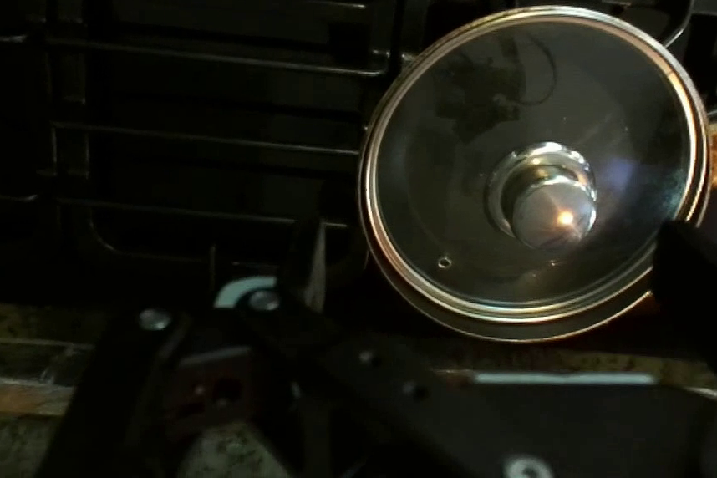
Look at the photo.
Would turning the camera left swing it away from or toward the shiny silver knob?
away from

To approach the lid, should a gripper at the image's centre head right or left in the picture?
right

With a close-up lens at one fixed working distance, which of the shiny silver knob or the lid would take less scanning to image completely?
the shiny silver knob

